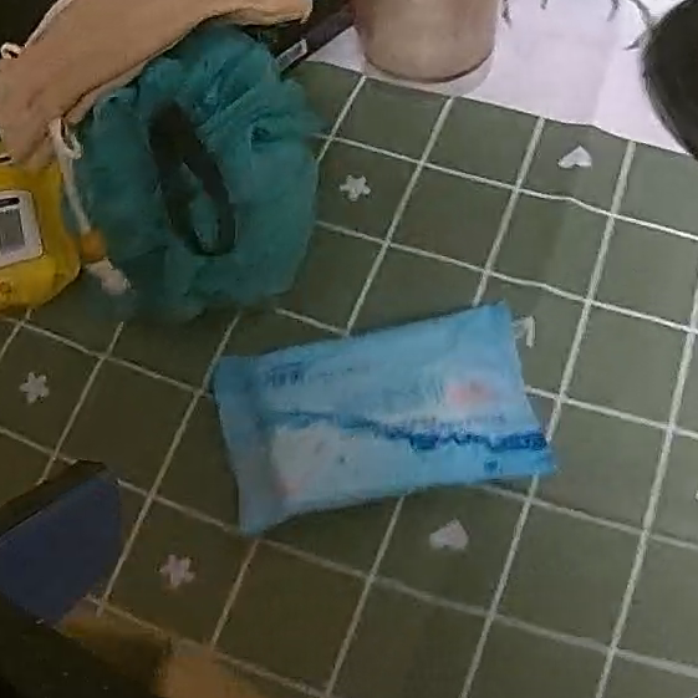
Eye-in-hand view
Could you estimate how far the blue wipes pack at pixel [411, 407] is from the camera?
Estimated at 35.1 centimetres.
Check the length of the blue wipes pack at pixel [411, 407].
I'd put the blue wipes pack at pixel [411, 407] at 11.9 centimetres.
